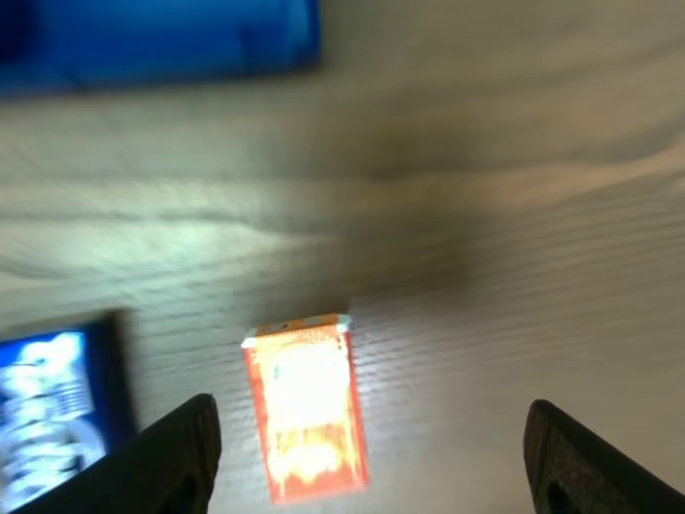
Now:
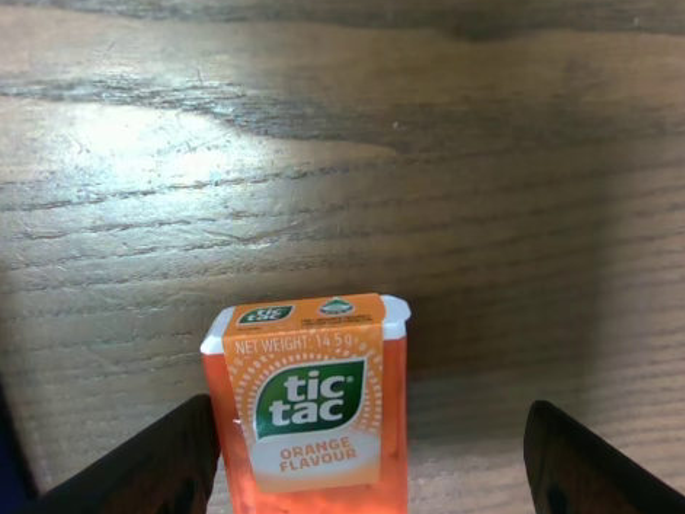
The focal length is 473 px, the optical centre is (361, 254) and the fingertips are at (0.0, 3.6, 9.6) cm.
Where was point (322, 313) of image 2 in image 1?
[305, 324]
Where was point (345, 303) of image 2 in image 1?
[317, 319]
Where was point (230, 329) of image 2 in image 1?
[257, 335]
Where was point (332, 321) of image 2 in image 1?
[310, 326]
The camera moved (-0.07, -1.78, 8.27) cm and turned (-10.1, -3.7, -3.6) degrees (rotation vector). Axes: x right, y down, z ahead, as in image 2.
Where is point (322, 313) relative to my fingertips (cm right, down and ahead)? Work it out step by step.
Same point in image 1: (305, 324)
Lens distortion: small
Corrected for the turn = (305, 324) rotated by (10.1, 3.7, 3.6) degrees = (335, 237)
Disparity in y = 237 − 313 = -76 px
Pixels from centre = 237 − 254 = -17 px
Depth = (focal length × move down − pixels from centre × move ahead) ÷ disparity = (473 × (-1.78) − (-17) × 8.27) ÷ (-76) = (-841.94 − (-140.59)) ÷ (-76) = -701.35 ÷ (-76) = 9.2 cm
Right of the camera = (x − centre x) × depth ÷ focal length = (322 − 361) × 9.2 ÷ 473 = -0.8 cm
Down from the camera = (y − centre y) × depth ÷ focal length = (313 − 254) × 9.2 ÷ 473 = 1.1 cm
From the fingertips = (right, down, depth) − fingertips = (-0.8, 1.1, 9.2) − (0.0, 3.6, 9.6) = (-0.8, -2.5, -0.4) cm
If I closed now, would that point be between the fingertips? no
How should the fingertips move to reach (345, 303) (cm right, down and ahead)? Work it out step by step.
Same point in image 1: (317, 319)
Lens distortion: small
Corrected for the turn = (317, 319) rotated by (10.1, 3.7, 3.6) degrees = (347, 233)
Disparity in y = 233 − 303 = -70 px
Pixels from centre = 233 − 254 = -21 px
Depth = (focal length × move down − pixels from centre × move ahead) ÷ disparity = (473 × (-1.78) − (-21) × 8.27) ÷ (-70) = (-841.94 − (-173.67)) ÷ (-70) = -668.27 ÷ (-70) = 9.5 cm
Right of the camera = (x − centre x) × depth ÷ focal length = (345 − 361) × 9.5 ÷ 473 = -0.3 cm
Down from the camera = (y − centre y) × depth ÷ focal length = (303 − 254) × 9.5 ÷ 473 = 1.0 cm
From the fingertips = (right, down, depth) − fingertips = (-0.3, 1.0, 9.5) − (0.0, 3.6, 9.6) = (-0.3, -2.6, -0.1) cm
If I closed now, would that point be between the fingertips? no
